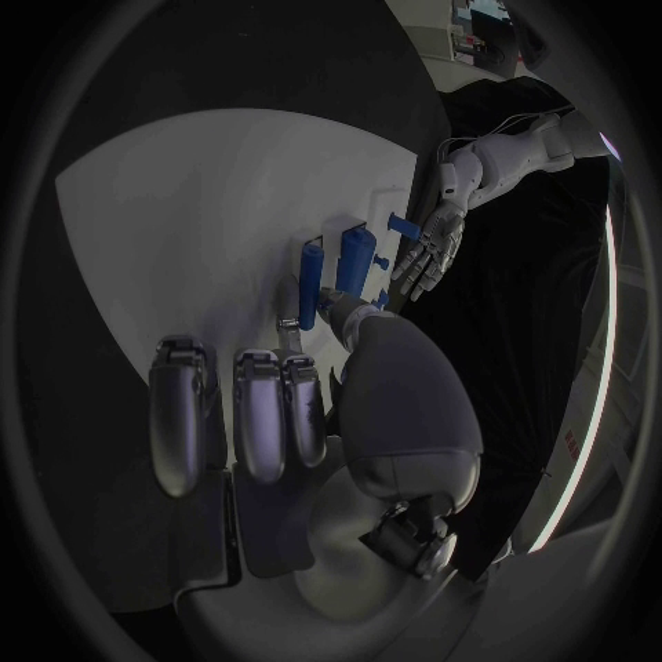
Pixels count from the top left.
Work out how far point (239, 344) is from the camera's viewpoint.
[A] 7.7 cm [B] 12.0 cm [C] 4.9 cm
[B] 12.0 cm
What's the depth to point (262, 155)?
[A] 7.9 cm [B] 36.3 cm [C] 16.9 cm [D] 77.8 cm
[A] 7.9 cm
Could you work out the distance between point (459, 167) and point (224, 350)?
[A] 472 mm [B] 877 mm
[A] 472 mm
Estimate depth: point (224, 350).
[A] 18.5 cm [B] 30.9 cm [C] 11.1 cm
[C] 11.1 cm
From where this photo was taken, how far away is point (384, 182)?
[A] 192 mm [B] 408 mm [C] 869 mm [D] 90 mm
[A] 192 mm
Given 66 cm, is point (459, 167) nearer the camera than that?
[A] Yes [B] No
[A] Yes
